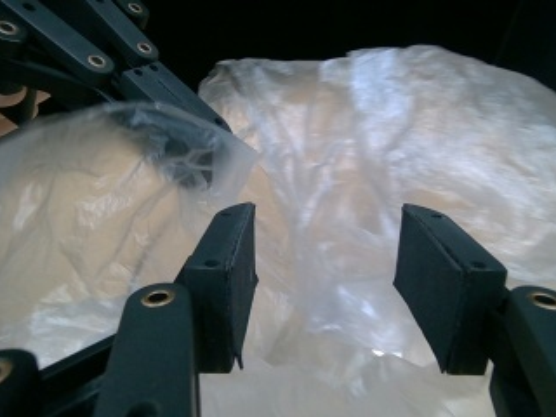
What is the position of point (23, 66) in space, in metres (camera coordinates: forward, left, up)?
(0.104, 0.068, 0.038)

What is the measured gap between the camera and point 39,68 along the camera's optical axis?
10.5 cm

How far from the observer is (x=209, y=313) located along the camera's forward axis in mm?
75

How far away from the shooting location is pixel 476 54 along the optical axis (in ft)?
4.338

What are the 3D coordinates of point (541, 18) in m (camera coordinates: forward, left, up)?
(1.151, -0.834, 0.603)

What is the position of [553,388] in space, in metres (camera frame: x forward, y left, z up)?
(0.050, -0.038, -0.025)

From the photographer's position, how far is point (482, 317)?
7.3 cm

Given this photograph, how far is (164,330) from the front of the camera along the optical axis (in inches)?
2.44

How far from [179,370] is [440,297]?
57mm

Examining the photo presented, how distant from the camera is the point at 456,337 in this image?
76mm

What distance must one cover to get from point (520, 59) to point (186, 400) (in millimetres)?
1571

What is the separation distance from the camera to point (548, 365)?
2.03 inches

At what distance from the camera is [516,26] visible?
47.04 inches

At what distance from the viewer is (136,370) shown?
0.176ft
